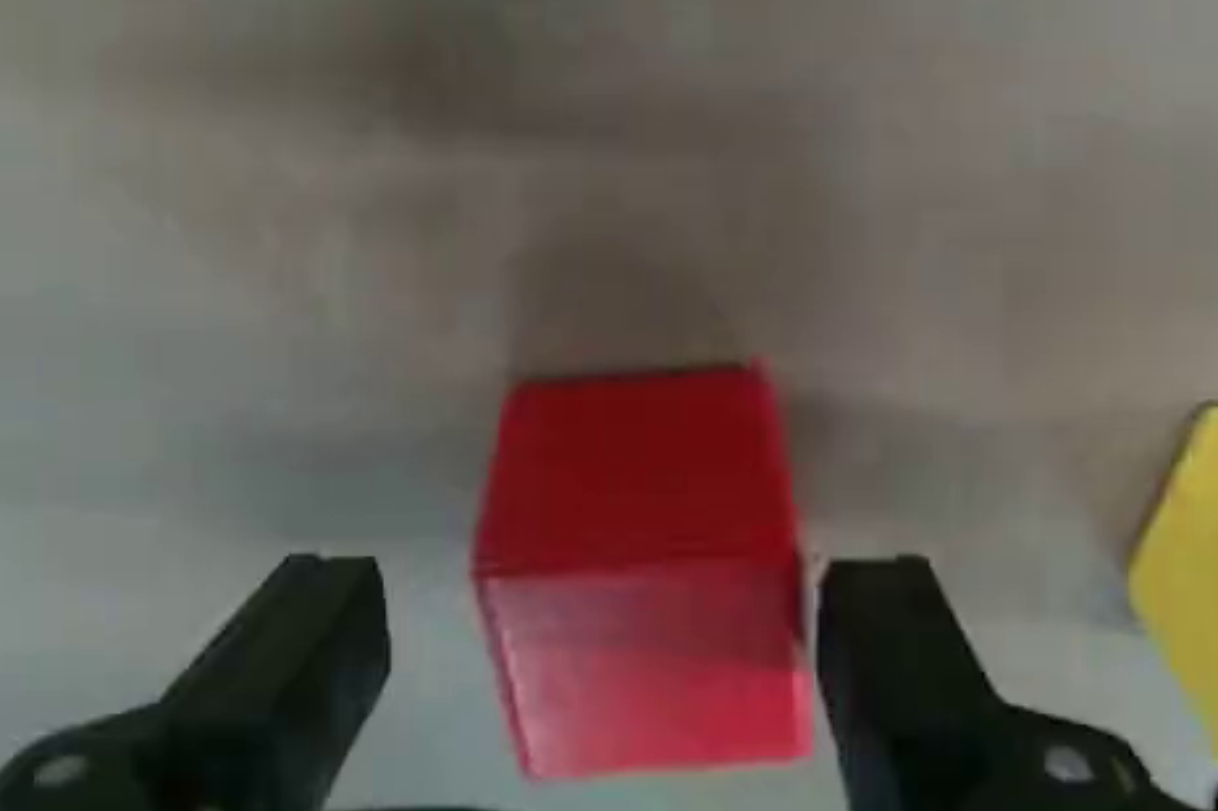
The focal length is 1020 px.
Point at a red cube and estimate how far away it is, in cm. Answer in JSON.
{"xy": [633, 547], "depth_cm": 14.3}
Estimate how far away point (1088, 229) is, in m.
0.182
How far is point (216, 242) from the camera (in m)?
0.175
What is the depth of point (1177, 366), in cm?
19.7
